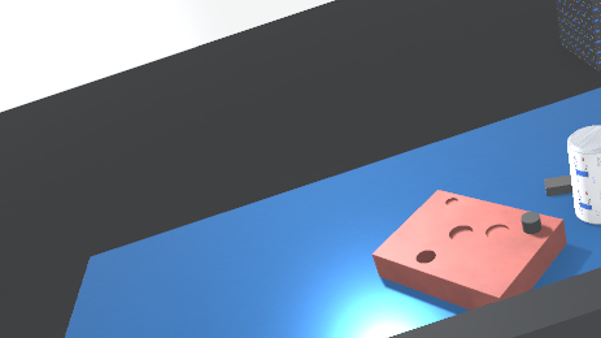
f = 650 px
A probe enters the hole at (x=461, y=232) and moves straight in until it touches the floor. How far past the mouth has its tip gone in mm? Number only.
7
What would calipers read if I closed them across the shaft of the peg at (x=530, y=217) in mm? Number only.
24
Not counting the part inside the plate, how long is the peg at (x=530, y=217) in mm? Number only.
18
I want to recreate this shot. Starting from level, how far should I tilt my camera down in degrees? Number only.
28
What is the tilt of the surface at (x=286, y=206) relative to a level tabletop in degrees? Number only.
0
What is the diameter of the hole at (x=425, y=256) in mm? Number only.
27
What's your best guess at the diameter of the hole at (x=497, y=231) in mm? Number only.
31
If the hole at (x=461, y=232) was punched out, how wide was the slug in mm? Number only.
33
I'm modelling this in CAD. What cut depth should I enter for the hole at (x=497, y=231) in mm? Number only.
4
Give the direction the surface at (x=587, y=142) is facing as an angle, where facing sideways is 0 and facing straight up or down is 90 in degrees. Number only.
89
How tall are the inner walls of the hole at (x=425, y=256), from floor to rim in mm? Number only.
19
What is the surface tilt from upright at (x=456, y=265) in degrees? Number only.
90
